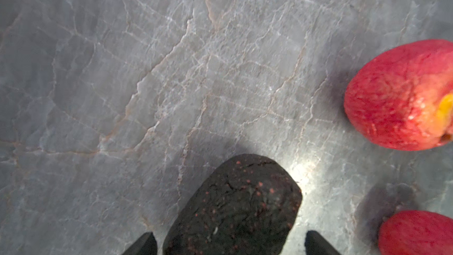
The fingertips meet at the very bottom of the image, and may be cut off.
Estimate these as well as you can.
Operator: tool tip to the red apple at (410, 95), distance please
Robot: 0.113 metres
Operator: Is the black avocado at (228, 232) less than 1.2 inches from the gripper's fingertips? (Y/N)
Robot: Y
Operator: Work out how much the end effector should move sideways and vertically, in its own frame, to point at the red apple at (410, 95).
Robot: 0.087 metres to the right / 0.069 metres up
